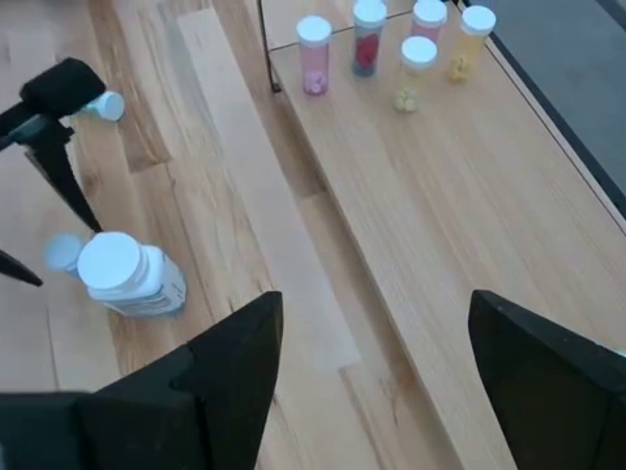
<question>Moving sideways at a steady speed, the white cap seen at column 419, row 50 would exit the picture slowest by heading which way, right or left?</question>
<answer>left</answer>
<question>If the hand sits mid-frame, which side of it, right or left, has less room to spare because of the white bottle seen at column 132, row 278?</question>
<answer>left</answer>
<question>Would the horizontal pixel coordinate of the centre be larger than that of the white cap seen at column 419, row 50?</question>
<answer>no</answer>
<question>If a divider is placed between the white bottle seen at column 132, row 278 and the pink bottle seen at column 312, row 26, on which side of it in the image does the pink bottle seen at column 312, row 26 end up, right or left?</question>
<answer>right</answer>
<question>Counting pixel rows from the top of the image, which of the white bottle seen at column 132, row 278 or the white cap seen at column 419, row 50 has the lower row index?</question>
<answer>the white cap</answer>
